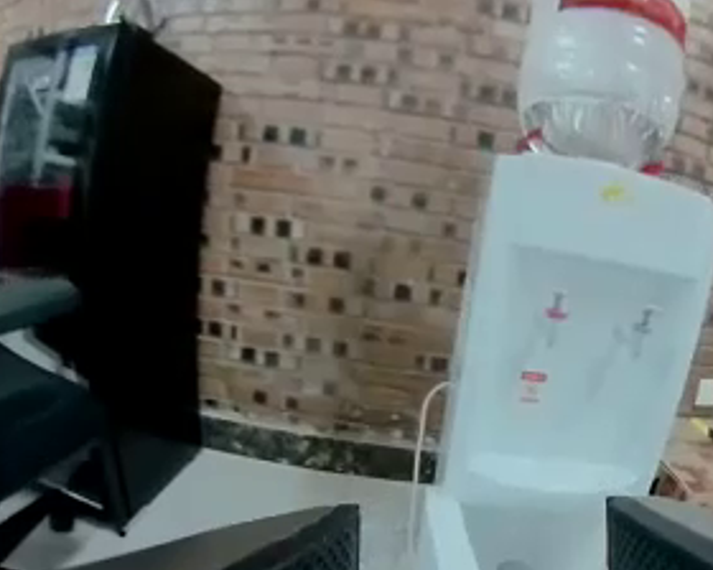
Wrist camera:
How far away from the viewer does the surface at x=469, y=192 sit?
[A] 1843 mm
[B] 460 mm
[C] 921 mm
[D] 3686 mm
[C]
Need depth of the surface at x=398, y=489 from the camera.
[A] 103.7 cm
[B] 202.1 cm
[A]
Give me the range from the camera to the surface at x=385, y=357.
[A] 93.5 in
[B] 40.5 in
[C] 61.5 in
[B]
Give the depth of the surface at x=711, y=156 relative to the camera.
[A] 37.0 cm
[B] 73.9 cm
[B]
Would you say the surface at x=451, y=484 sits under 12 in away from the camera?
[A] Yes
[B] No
[B]
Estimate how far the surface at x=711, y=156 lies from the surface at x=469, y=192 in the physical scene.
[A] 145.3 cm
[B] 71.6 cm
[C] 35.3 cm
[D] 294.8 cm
[B]
